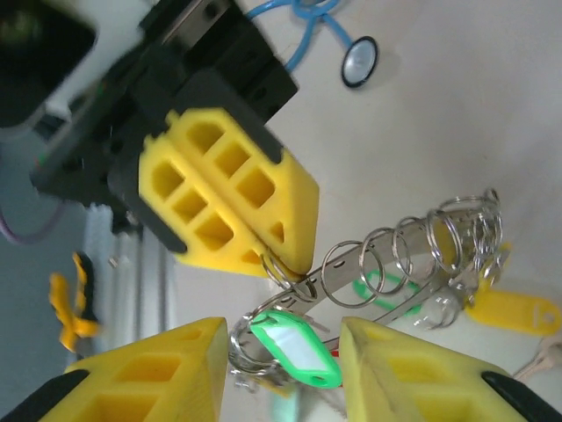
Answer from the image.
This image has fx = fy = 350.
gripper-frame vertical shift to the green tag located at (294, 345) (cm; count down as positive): 2.0
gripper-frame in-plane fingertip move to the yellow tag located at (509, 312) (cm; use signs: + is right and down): (13.3, 7.1)
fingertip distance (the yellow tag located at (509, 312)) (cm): 17.3
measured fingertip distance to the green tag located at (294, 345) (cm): 2.5
